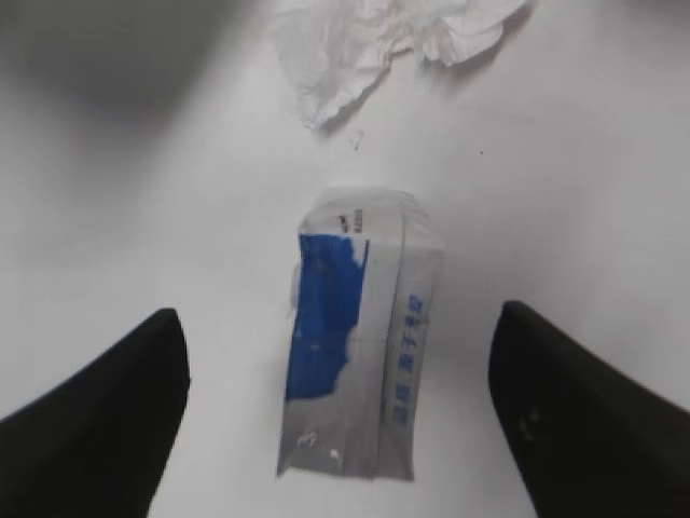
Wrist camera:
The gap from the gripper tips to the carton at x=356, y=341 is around 14 mm.
